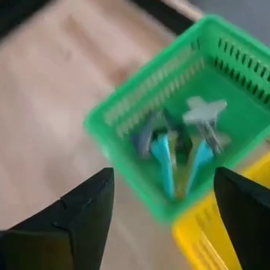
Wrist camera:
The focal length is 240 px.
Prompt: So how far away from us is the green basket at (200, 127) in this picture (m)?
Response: 0.216m

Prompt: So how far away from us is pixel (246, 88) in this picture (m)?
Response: 0.233m

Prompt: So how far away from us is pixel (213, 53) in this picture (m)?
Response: 0.241m

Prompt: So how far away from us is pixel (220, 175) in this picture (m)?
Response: 0.097m

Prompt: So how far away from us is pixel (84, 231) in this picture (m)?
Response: 0.068m

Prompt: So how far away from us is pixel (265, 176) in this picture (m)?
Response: 0.188m

